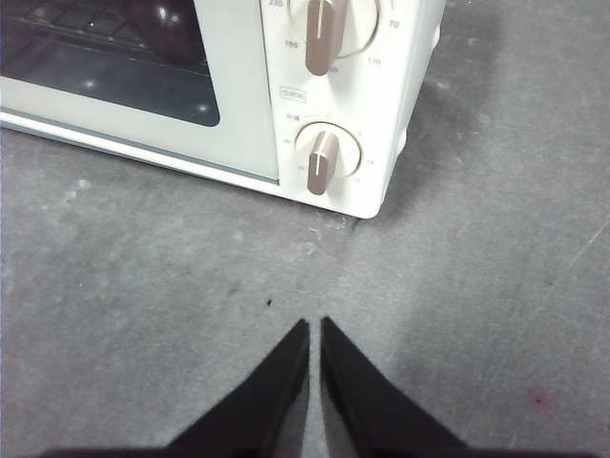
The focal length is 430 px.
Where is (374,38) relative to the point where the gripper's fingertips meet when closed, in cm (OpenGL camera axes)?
(2.4, 10.6, -5.0)

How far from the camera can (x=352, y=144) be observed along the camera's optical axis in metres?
0.221

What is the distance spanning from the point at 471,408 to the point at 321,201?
0.466ft

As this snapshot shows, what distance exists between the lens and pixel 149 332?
252 millimetres

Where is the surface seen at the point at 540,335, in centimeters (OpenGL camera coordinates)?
(13.3, -6.3, -25.3)

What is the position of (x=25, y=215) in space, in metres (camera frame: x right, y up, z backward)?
(-0.200, 0.009, -0.301)

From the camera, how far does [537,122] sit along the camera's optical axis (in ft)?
1.190

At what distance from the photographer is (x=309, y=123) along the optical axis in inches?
8.69

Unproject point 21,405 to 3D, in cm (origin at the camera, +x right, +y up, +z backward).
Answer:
(-15.4, -9.4, -22.7)

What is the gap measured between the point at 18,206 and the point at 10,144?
2.79 inches

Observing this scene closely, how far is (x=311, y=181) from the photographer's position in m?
0.226

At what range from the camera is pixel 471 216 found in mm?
304

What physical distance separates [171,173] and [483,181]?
0.773 feet

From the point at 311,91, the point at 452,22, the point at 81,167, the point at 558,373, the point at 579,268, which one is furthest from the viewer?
the point at 452,22

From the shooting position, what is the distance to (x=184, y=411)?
0.742 feet

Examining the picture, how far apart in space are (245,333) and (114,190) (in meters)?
0.152

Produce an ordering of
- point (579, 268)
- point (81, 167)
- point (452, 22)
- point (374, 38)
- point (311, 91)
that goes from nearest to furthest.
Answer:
point (374, 38), point (311, 91), point (579, 268), point (81, 167), point (452, 22)

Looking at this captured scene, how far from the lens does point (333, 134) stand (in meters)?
0.217

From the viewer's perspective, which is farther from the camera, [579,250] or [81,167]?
[81,167]

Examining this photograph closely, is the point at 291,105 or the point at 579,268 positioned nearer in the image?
the point at 291,105

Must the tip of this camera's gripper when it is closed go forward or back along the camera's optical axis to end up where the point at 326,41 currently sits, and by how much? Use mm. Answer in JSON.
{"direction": "forward", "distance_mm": 39}

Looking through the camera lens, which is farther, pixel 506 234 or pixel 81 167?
pixel 81 167

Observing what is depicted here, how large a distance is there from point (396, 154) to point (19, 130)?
29.7 centimetres

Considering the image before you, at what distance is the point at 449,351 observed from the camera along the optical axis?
24.6 cm

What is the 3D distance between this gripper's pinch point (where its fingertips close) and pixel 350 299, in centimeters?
14.5

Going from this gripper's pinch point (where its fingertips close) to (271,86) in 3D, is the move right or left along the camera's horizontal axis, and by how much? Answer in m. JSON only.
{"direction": "left", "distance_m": 0.021}

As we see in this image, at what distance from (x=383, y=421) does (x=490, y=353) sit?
20.0cm
